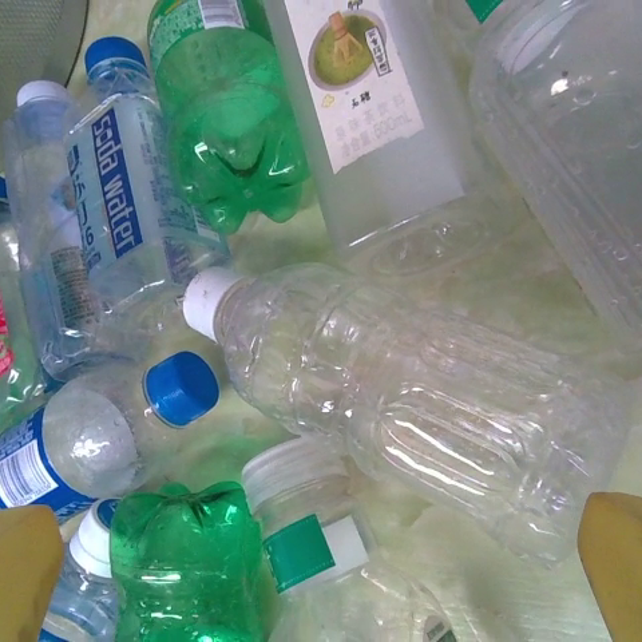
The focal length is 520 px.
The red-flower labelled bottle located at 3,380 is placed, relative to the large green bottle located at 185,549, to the left in this shot.
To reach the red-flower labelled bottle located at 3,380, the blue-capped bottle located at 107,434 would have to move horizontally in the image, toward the left.
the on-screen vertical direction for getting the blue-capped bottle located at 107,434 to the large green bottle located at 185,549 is down
